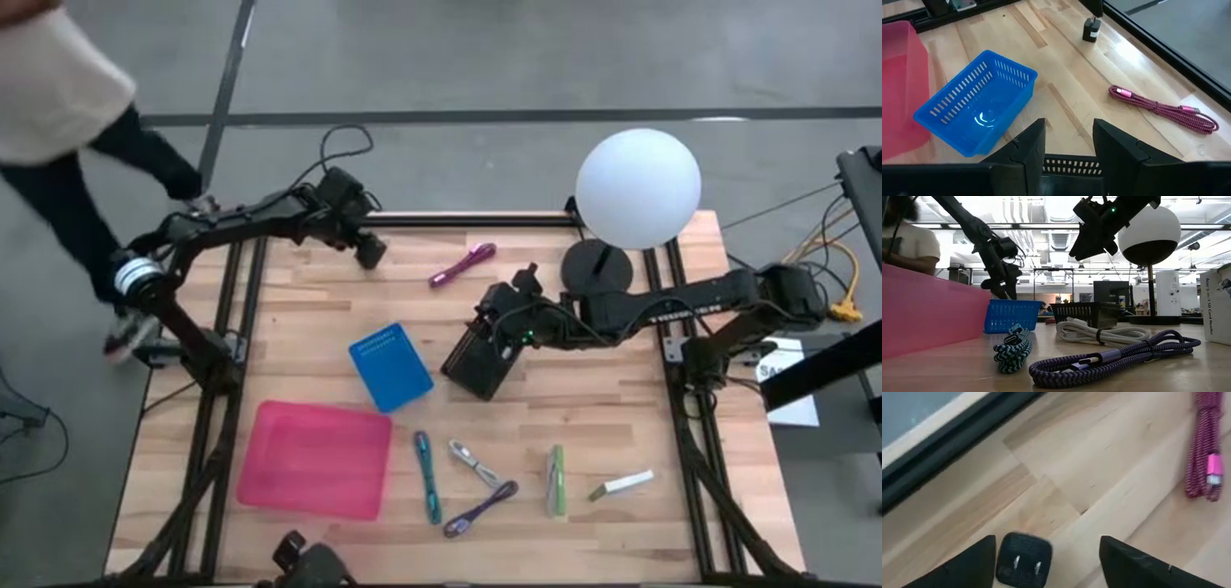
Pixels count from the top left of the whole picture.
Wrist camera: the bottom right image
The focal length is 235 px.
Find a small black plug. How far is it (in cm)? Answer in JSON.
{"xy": [1023, 561], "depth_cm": 13.7}
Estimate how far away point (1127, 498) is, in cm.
19.1
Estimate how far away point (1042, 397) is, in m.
0.195
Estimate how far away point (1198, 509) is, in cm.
19.7
